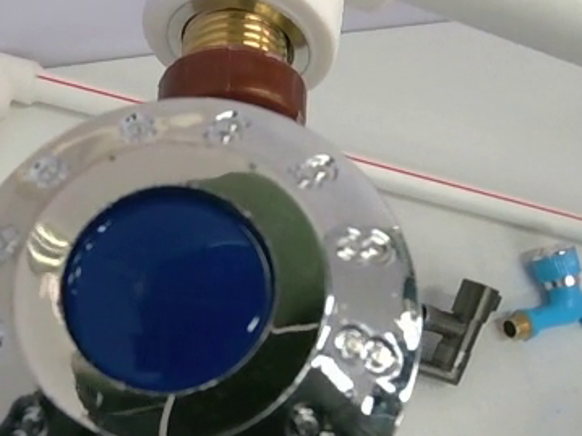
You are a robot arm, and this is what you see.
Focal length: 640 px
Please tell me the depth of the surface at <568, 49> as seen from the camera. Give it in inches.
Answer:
6.1 in
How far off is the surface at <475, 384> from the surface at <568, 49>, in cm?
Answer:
45.1 cm
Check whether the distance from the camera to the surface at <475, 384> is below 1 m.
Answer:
yep
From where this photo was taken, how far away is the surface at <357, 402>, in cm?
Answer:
6.8 cm
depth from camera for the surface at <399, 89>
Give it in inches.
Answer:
25.5 in
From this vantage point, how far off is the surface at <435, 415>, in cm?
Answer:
53.3 cm
